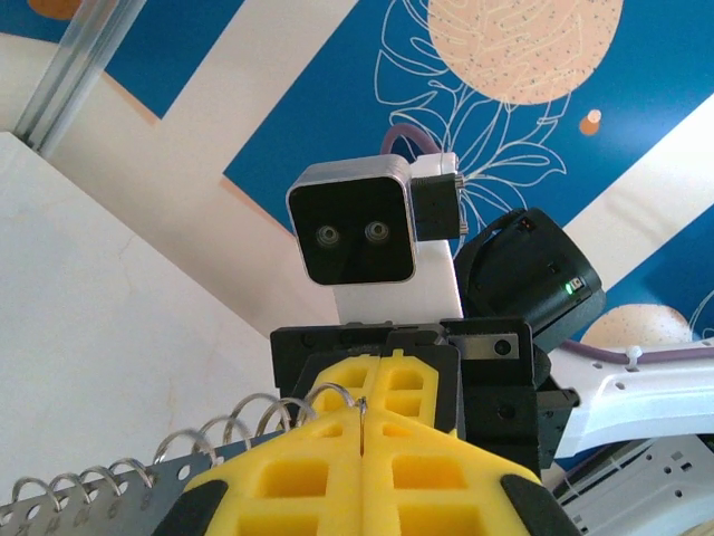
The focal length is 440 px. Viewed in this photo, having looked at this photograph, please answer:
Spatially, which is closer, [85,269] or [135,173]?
[85,269]

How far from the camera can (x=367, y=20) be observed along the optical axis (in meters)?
0.564

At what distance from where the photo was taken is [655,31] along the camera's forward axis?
549 mm

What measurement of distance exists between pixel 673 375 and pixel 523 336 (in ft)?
0.670

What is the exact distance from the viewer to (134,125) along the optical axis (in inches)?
24.64

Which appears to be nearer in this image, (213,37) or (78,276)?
(78,276)

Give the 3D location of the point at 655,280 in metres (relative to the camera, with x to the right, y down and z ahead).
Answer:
(0.449, 0.020, 0.655)

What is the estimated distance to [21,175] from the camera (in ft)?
1.734

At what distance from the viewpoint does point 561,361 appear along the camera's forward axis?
0.981 ft

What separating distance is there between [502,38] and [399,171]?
1.701ft

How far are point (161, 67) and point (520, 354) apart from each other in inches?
24.66

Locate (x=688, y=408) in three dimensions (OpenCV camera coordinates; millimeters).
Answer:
(219, 93, 288)

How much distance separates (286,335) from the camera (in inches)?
6.86

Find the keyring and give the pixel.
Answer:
(146, 477)

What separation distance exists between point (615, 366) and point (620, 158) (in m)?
0.417

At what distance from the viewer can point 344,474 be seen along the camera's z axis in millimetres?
66

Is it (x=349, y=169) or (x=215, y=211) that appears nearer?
(x=349, y=169)

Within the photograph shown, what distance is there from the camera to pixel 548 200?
62.6 cm
